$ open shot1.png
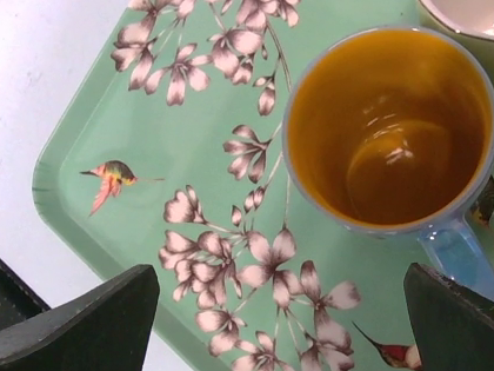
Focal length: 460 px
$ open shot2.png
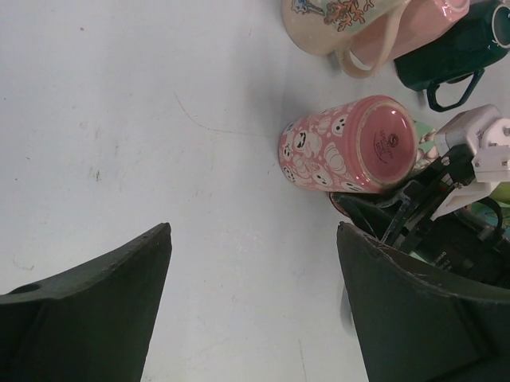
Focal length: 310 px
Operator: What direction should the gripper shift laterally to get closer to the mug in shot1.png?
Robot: right
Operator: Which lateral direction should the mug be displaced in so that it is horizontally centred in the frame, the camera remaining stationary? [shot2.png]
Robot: left
